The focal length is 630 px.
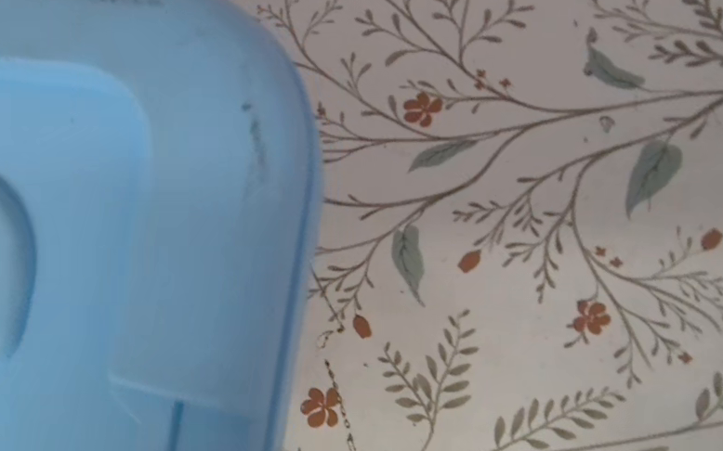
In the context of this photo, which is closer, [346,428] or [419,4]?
[346,428]

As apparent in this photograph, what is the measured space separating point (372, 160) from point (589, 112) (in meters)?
0.087

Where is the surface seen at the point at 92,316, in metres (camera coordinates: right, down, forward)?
(-0.046, 0.014, 0.100)

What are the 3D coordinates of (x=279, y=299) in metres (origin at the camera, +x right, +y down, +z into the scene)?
(-0.013, 0.011, 0.101)

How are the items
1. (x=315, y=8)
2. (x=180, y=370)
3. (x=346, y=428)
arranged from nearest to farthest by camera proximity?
(x=180, y=370)
(x=346, y=428)
(x=315, y=8)

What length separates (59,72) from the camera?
0.366ft

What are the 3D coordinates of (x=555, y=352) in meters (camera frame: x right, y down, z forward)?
(0.071, 0.049, 0.280)

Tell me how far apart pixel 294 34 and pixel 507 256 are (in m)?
0.139

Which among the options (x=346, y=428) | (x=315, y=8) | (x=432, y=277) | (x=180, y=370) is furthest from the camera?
(x=315, y=8)

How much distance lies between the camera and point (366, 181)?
11.85 inches

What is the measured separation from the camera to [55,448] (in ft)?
0.304

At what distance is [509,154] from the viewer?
1.004 ft

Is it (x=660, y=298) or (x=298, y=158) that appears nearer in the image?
(x=298, y=158)

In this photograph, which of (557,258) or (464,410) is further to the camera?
(557,258)

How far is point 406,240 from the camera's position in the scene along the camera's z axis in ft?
0.961

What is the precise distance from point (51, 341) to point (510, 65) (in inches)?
10.27

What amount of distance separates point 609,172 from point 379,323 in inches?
4.20

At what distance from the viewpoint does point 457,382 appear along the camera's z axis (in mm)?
274

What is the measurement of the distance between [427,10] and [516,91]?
0.054 metres

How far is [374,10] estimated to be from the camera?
1.075ft

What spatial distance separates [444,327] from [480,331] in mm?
14

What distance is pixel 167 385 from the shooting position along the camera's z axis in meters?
0.094

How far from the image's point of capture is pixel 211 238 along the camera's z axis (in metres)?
0.103
